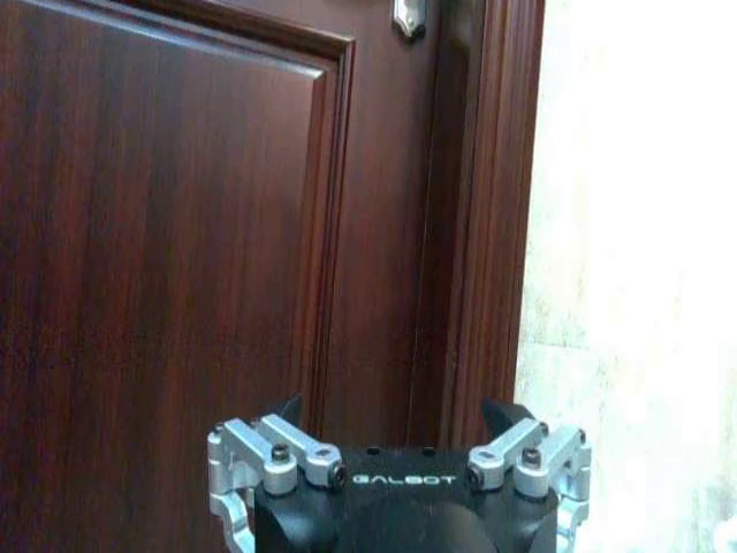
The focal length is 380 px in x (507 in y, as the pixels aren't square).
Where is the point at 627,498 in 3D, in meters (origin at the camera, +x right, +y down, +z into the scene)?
(0.321, 0.207, 0.472)

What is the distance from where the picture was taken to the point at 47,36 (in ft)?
1.351

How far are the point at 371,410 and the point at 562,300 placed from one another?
0.855 feet

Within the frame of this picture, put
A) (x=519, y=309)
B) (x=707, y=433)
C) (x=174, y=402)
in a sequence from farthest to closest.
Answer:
1. (x=707, y=433)
2. (x=174, y=402)
3. (x=519, y=309)

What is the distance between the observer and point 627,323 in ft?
1.543

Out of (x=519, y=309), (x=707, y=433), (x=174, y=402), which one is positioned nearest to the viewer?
(x=519, y=309)

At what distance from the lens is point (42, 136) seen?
1.353 feet

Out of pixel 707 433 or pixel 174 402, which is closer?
pixel 174 402

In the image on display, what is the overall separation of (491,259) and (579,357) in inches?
6.30

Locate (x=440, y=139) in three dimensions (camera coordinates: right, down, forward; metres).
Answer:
(0.086, -0.135, 0.480)

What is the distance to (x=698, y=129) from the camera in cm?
49.5

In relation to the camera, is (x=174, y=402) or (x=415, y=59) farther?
(x=415, y=59)

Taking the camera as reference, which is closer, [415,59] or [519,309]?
[519,309]

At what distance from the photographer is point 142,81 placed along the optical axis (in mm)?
434

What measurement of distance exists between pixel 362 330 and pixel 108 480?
1.070 feet

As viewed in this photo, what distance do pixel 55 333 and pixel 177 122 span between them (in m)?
0.225

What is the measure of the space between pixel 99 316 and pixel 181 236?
0.112 m

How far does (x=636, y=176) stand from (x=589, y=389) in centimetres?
21.1

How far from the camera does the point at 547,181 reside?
1.449ft

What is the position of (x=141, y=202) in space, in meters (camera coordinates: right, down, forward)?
(-0.272, -0.069, 0.437)

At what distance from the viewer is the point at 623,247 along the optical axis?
468 millimetres

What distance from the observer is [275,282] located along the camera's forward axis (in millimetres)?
473

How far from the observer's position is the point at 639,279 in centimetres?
47.4
